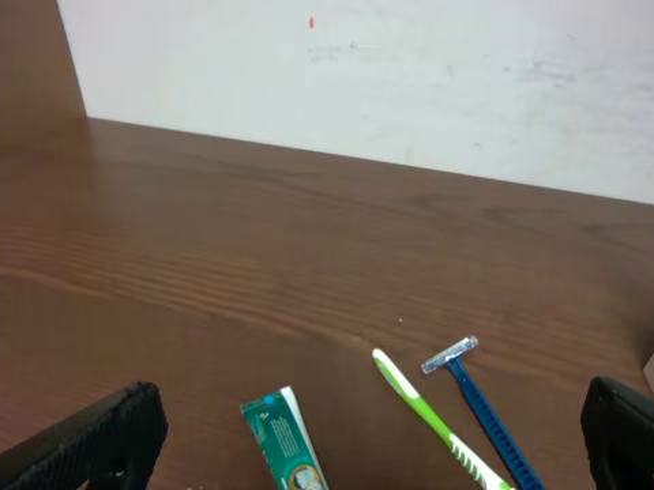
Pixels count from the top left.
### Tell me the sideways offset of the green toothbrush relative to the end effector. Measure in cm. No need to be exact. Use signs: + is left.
-6

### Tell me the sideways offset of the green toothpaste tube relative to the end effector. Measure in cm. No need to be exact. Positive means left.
+5

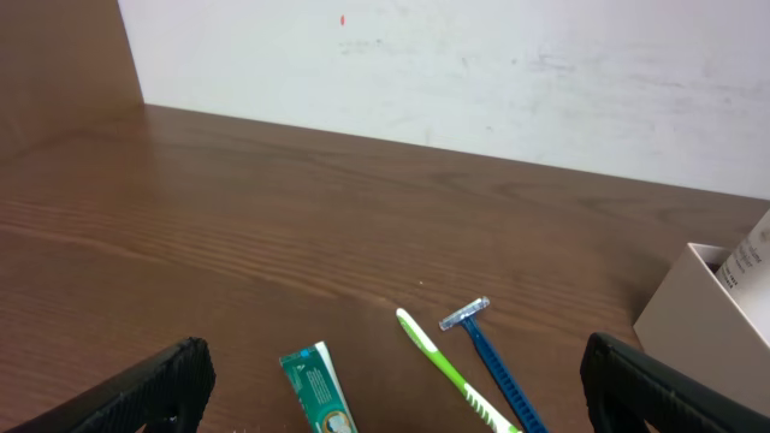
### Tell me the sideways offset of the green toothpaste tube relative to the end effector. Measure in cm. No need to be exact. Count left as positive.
+5

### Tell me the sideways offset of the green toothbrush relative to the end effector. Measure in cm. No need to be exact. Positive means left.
-7

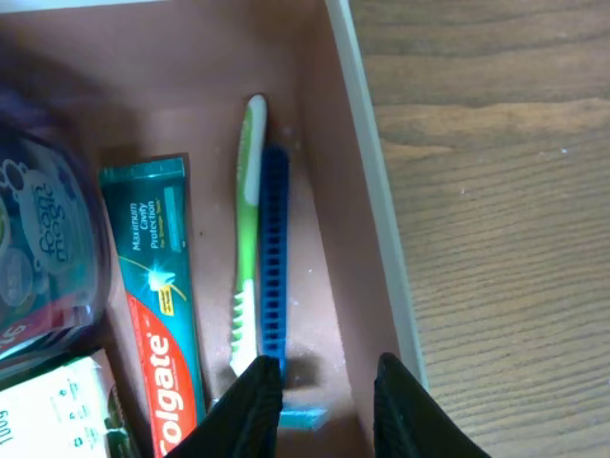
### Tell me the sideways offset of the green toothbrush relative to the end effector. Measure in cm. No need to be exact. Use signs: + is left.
+3

